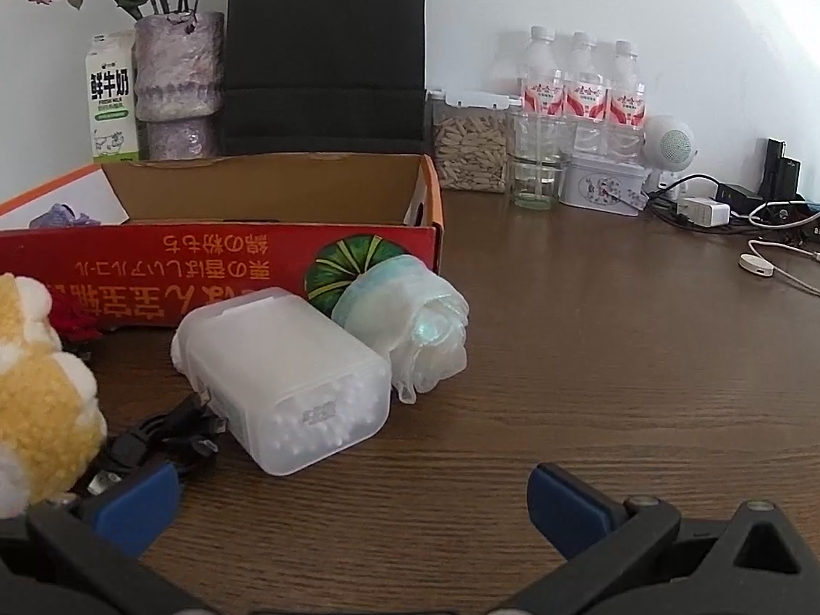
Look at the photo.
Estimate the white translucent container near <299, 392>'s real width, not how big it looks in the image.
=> Around 6.3 centimetres.
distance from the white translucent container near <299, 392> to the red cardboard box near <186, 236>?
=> Around 12.8 centimetres.
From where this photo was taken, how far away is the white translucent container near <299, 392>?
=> Around 20.0 centimetres.
